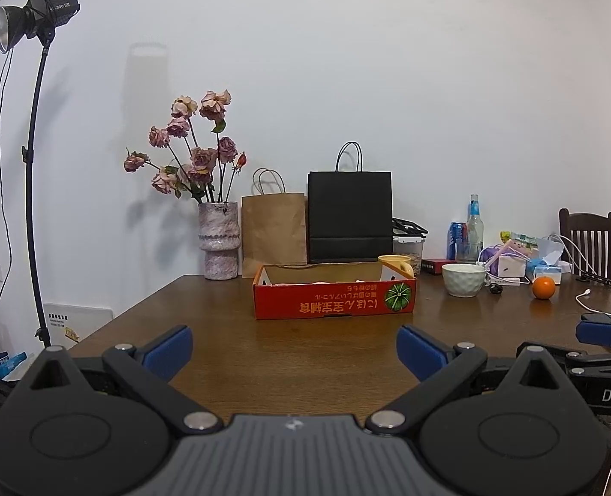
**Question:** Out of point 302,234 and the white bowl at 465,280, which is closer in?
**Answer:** The white bowl at 465,280 sits closer.

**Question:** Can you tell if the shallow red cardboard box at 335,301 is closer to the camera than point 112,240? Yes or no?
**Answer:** yes

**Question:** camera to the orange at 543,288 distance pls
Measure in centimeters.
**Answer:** I'd estimate 62.6 centimeters.

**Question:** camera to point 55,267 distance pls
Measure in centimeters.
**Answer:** It's 107.5 centimeters away.

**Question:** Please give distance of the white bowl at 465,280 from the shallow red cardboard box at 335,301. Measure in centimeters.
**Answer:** About 33.4 centimeters, straight-line.

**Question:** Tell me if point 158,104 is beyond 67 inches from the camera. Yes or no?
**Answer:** no

